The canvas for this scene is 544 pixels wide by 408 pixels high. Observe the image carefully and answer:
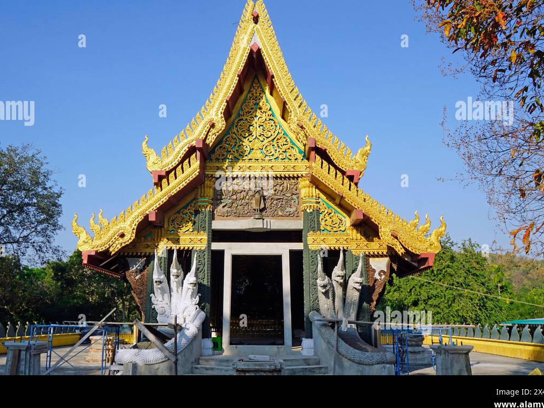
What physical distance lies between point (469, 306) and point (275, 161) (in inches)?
998

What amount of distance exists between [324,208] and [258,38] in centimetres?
366

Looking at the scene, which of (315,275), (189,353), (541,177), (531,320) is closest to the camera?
(541,177)

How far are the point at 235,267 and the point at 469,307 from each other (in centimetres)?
2199

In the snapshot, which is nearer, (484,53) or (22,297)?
(484,53)

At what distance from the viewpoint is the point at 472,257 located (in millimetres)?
34786

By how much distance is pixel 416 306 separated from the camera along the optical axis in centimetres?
3319

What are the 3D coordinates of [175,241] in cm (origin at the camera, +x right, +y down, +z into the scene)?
(-187, 72, 952)

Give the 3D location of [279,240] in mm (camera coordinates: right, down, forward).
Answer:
(171, 889, 12096)

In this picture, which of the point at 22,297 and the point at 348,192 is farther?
the point at 22,297

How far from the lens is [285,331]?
9.60 metres

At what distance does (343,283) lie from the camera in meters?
9.23

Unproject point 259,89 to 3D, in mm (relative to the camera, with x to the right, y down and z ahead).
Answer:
(-258, -2393, 10372)

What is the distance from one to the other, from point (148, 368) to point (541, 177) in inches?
219

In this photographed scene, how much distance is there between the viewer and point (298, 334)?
1261 centimetres

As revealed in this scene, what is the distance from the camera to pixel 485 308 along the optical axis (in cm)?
3204

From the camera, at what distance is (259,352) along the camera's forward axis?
909 centimetres

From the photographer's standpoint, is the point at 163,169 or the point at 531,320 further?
the point at 531,320

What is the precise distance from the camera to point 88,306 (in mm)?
27357

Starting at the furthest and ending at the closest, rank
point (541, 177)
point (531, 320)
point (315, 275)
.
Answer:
point (531, 320) > point (315, 275) > point (541, 177)

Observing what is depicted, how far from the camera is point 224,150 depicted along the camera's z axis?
9990mm

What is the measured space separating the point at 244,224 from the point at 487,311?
26.8m

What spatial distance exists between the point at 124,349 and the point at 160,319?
136 centimetres
